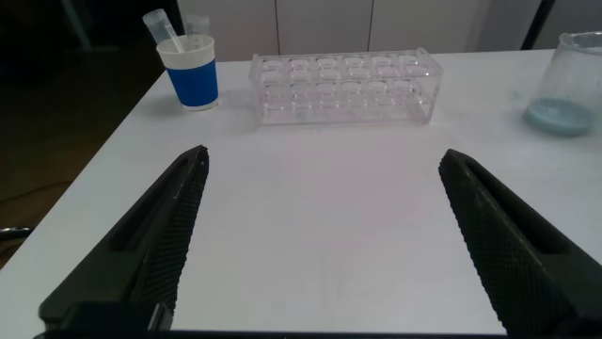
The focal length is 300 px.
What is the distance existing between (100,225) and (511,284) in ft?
1.09

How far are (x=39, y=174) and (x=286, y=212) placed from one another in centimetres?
188.5

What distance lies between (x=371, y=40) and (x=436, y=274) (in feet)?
4.19

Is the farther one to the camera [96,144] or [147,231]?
[96,144]

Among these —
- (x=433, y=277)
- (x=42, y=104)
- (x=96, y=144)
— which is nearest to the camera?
(x=433, y=277)

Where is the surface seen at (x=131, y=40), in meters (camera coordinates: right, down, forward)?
(-1.704, -1.330, 3.125)

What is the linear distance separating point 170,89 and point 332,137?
30.6cm

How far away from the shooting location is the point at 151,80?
7.868ft

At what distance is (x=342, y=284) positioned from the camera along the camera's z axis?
24.3 centimetres

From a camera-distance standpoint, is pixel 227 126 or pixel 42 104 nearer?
pixel 227 126

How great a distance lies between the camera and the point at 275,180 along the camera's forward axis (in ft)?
1.10

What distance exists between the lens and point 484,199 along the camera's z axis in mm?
89

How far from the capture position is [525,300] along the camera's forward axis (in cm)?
7.2

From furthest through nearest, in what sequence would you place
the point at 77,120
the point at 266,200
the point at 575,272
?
the point at 77,120, the point at 266,200, the point at 575,272

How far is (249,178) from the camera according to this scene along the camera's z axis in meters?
0.34

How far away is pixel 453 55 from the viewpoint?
0.58m

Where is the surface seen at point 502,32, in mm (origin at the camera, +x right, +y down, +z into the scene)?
(819, -537, 1190)

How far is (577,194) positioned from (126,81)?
2.77m

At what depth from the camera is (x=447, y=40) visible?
3.638 ft

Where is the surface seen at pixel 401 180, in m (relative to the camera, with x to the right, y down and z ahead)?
(0.114, 0.013, 0.328)

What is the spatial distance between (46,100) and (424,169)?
9.177ft

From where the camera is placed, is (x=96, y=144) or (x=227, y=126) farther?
(x=96, y=144)

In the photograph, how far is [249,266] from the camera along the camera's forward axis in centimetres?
25.8
